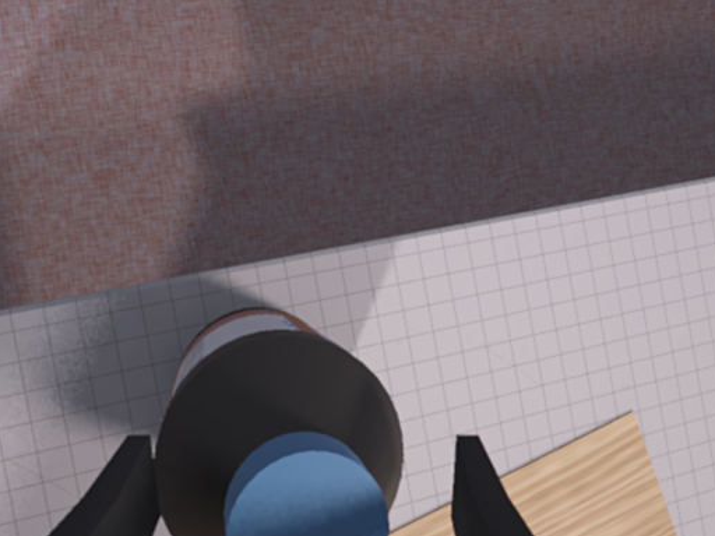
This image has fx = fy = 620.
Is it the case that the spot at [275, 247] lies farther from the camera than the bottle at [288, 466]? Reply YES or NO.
YES
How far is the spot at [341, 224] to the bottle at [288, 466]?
About 90.3 centimetres
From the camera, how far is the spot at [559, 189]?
About 109.9 centimetres
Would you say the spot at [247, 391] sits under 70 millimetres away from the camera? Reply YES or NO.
NO
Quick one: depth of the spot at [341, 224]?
About 101.0 centimetres
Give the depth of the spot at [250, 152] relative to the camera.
About 97.5 centimetres
